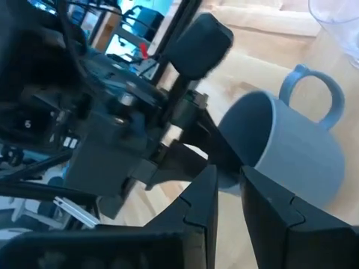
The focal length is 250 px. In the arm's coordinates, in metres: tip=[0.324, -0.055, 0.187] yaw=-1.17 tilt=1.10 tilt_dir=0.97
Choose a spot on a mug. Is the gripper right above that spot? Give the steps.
Mug: pixel (295, 150)
Going straight down, the gripper lands at: (356, 215)
Gap right in the image ≈ -0.005 m
Gap up in the image ≈ 0.035 m
Image right, in the arm's axes = (cos(yaw), sin(yaw)) = (cos(-1.17), sin(-1.17)) = (0.390, -0.921)
Image up, in the arm's axes = (-sin(yaw), cos(yaw)) = (0.921, 0.390)
Move = gap right × image right + gap up × image up = -0.005 × (0.390, -0.921) + 0.035 × (0.921, 0.390) = (0.030, 0.018) m
Target = tip + move = (0.324, -0.055) + (0.030, 0.018) = (0.354, -0.037) m
Length of the move = √(0.030² + 0.018²) = 0.035 m
Lined up (within 0.02 m)? 0.035 ≥ 0.02, so no
